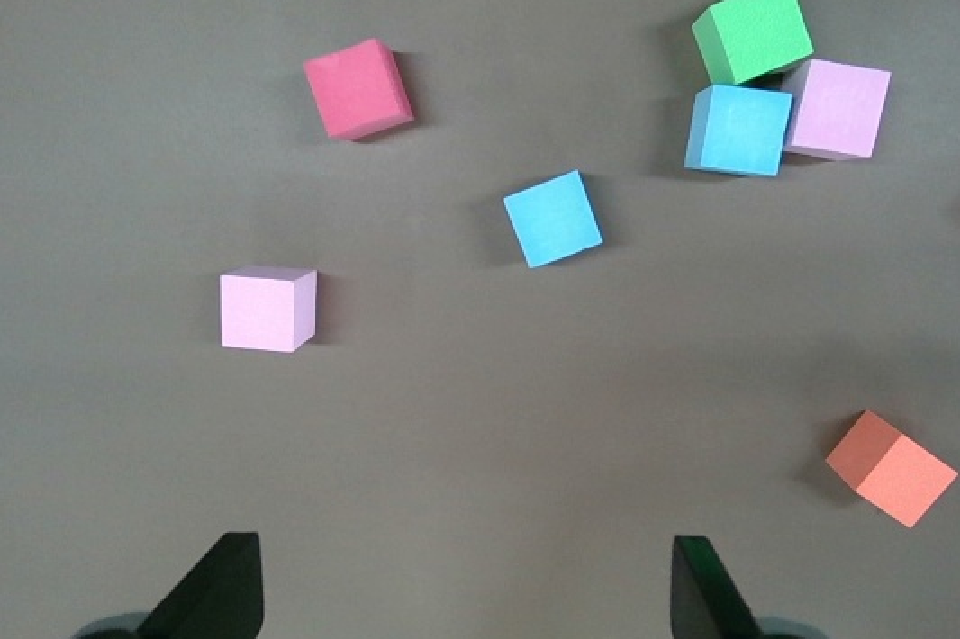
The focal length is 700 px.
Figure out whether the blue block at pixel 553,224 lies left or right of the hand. Right.
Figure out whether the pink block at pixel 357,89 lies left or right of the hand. Left.
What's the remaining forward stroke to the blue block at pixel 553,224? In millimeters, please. Roughly 388 mm.
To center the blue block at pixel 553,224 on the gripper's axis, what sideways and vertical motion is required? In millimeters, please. Right by 44 mm, up by 96 mm.
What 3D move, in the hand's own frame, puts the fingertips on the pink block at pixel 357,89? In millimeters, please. Left by 106 mm, up by 199 mm, forward by 384 mm.
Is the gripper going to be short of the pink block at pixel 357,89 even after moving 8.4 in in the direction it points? Yes.
